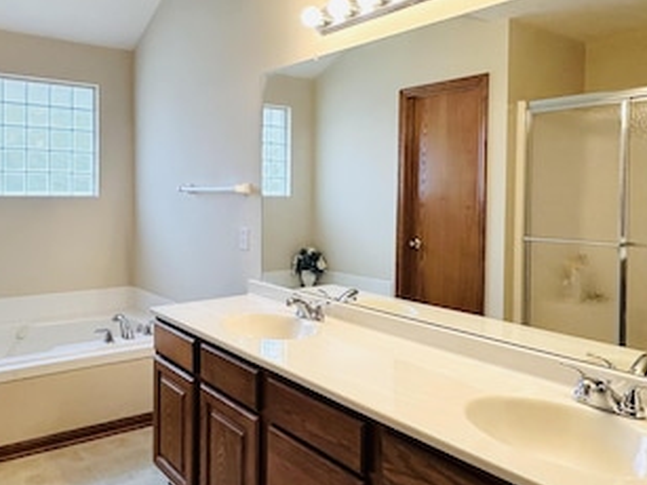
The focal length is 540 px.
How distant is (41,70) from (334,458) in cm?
339

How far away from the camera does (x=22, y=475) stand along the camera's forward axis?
2.41 metres

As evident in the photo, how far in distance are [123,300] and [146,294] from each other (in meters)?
0.28

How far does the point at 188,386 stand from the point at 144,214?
213cm

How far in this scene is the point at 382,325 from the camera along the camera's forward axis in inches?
81.6

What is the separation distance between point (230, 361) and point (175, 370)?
413mm

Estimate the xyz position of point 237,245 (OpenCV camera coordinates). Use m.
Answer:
(-0.49, 0.01, 2.88)

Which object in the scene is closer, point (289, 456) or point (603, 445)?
point (603, 445)

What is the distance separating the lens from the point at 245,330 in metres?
2.23

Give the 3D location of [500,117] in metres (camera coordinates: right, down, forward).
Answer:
(0.53, -0.40, 1.77)

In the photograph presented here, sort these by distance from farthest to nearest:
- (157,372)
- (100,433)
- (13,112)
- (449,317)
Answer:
(13,112) > (100,433) > (157,372) > (449,317)

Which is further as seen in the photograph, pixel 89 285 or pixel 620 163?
pixel 89 285

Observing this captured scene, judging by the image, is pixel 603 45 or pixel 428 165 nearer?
pixel 603 45

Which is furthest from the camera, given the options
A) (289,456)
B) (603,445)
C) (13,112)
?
(13,112)

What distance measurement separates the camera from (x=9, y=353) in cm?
336

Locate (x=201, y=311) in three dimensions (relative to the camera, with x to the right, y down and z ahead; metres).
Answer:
(-0.55, 0.29, 2.31)

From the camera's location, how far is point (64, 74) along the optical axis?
11.9ft

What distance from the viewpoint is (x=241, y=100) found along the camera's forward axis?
2.80 meters

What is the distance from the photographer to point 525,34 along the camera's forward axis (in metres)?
1.70

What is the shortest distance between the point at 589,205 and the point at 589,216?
29 mm

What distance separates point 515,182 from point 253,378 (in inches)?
40.0

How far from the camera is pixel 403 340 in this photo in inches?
77.6

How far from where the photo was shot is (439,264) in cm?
198
